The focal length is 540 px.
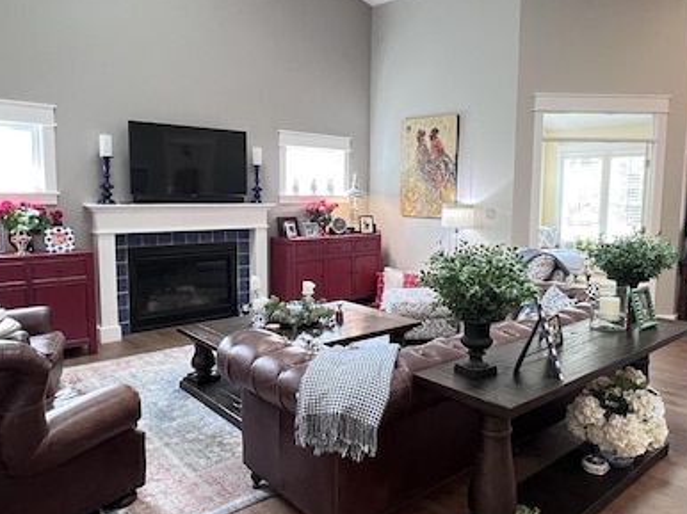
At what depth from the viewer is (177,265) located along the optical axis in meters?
5.97

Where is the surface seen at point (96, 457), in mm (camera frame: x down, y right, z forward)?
(882, -1070, 2514)

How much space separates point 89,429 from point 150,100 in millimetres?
4198

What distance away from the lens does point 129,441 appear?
8.69 ft

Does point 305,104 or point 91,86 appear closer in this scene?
point 91,86

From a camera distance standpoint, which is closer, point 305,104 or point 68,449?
point 68,449

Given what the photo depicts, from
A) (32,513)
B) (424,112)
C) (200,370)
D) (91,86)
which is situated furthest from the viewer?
(424,112)

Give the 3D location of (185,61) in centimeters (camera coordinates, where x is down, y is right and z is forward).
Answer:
(-210, -165, 588)

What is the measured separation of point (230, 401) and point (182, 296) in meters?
2.56

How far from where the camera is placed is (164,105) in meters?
5.82

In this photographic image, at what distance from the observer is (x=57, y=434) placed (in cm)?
229

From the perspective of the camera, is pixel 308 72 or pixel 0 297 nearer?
pixel 0 297

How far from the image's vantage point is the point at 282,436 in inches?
98.5

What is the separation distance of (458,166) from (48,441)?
499 centimetres

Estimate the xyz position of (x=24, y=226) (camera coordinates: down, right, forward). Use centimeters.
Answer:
(-27, -267, 485)

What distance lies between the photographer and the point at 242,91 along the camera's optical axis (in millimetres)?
6305

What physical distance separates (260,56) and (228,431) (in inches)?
179

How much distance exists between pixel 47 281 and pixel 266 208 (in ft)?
7.75

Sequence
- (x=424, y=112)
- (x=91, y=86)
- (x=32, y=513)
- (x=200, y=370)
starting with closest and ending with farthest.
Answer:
(x=32, y=513), (x=200, y=370), (x=91, y=86), (x=424, y=112)

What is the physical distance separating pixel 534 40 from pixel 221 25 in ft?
11.2

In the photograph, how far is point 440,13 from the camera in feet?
20.5

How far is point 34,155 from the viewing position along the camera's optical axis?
5307 mm

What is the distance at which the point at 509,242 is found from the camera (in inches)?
224
